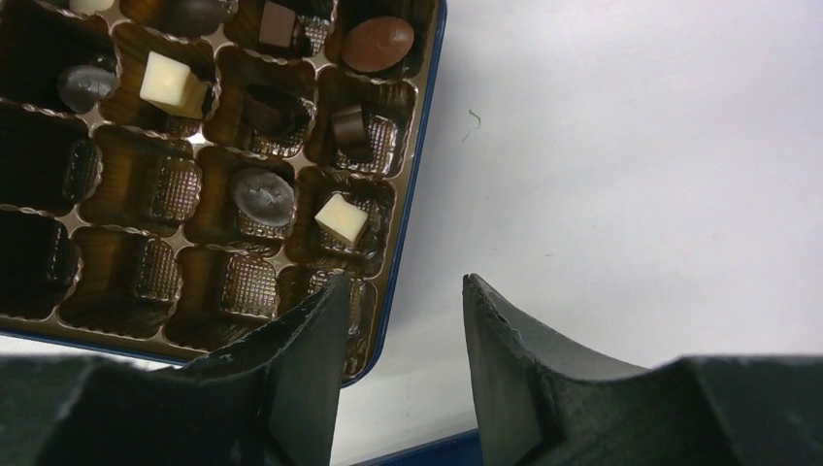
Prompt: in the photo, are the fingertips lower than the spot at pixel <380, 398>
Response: No.

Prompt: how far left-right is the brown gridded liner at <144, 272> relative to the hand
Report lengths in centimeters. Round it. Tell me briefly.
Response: Probably 13 cm to the left.

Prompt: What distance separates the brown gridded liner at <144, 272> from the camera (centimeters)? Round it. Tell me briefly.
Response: Roughly 21 cm.

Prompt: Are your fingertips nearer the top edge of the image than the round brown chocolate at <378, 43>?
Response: No.

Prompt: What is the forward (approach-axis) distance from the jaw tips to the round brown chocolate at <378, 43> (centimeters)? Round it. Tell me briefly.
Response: Around 12 cm forward.

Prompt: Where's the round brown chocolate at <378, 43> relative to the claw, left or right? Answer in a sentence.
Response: I'd say left.

